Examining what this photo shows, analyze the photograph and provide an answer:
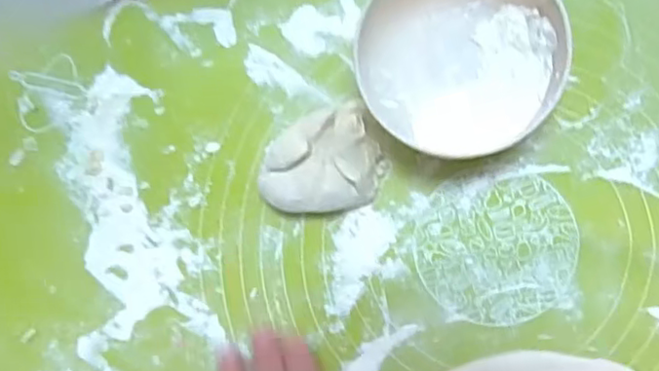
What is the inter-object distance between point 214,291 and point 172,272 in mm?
30

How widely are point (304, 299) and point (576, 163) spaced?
0.590 feet

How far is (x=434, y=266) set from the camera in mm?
383

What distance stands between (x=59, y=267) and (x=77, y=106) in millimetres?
102

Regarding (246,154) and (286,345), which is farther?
(246,154)

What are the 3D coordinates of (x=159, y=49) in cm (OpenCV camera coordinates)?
(-10.5, -8.4, 41.2)

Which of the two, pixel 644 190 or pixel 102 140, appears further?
pixel 102 140

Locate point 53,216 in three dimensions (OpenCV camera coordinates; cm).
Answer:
(-17.6, 2.0, 42.0)

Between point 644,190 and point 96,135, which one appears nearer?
point 644,190

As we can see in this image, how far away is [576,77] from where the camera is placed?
38.3cm

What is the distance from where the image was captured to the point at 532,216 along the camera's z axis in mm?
381

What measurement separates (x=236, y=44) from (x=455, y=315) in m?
0.213

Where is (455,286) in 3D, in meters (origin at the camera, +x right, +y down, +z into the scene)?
(0.074, 0.060, 0.382)

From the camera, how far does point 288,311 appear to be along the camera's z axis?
1.296 ft

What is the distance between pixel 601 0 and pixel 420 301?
20.7 centimetres

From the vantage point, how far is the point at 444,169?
0.392 meters

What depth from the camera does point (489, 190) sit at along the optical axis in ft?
1.271

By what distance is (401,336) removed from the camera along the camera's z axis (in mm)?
384

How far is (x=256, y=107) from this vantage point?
410 millimetres

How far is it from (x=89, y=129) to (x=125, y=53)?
54mm

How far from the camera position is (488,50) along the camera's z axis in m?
0.385
